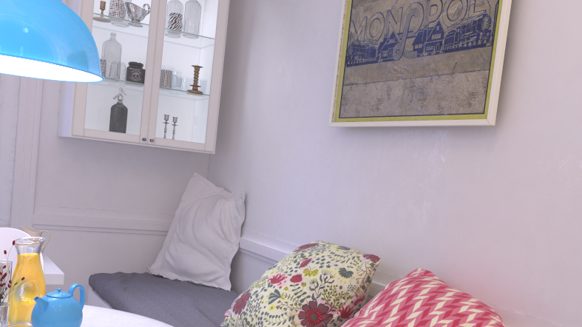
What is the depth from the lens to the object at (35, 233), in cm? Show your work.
Edges: (21, 226), (42, 253)
Real size across the view ≈ 16.9 cm
Size in pixels = sqrt((42 - 21)^2 + (253 - 226)^2) = 34 px
Focal length ≈ 660 px
Distance from the camera = focal length * real size / size in pixels = 660 * 16.9 / 34 = 328.1 cm
